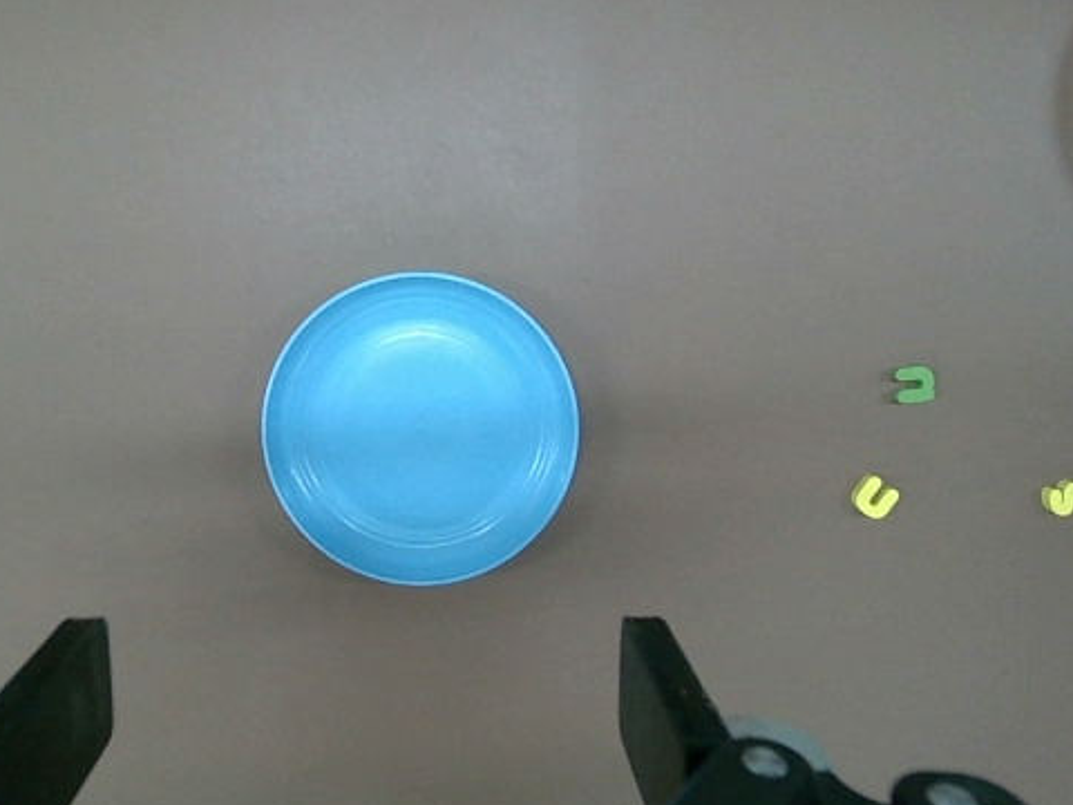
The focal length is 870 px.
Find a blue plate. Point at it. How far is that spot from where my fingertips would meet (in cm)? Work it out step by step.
Where the fingertips would meet: pixel (368, 637), depth ≈ 16.4 cm
Blue plate: pixel (419, 412), depth ≈ 56.0 cm
Ahead = object depth − fingertip depth = 56.0 − 16.4 = 39.6 cm
Right of the fingertips ≈ 0.8 cm
Down from the fingertips ≈ 0.4 cm
Straight-line distance = √(ahead² + right² + down²) = √(39.6² + 0.8² + 0.4²) = 39.6 cm
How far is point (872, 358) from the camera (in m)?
0.557
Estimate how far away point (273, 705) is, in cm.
57.5
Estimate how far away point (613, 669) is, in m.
0.570
